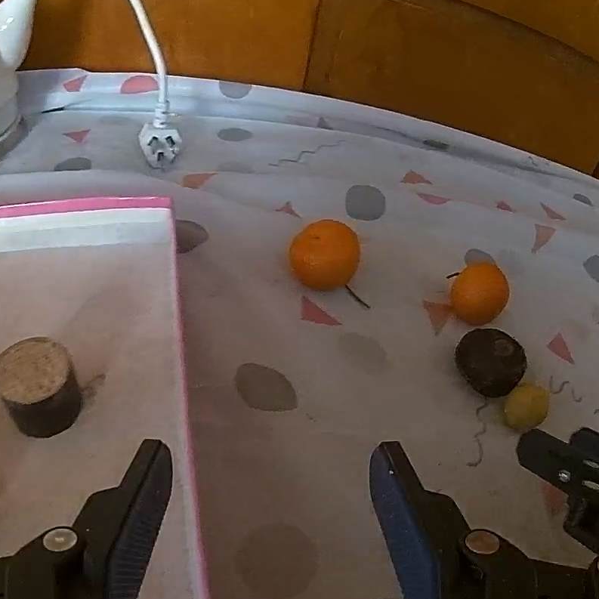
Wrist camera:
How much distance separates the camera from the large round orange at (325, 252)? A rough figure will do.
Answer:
around 25 cm
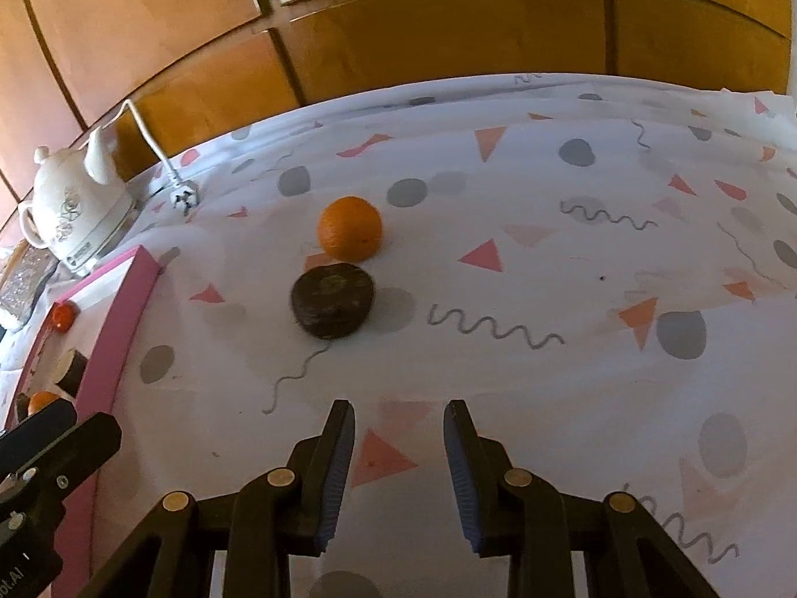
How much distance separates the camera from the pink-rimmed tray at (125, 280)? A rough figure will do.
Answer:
around 22 cm
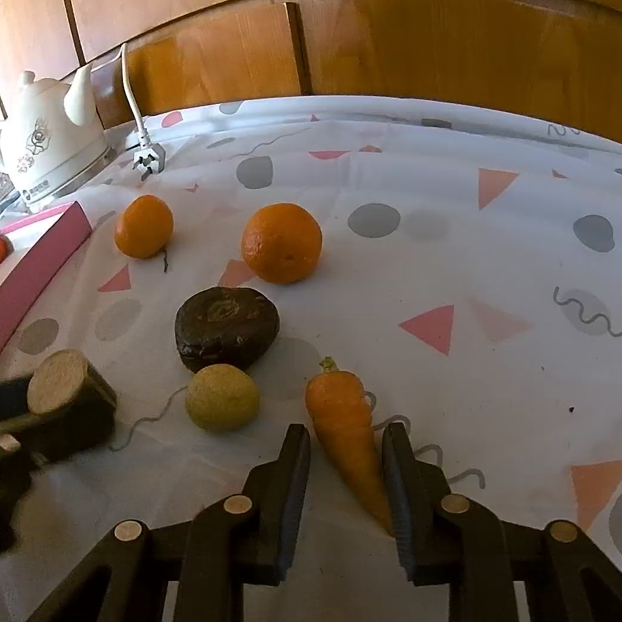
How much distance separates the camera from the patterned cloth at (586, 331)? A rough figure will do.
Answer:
around 14 cm
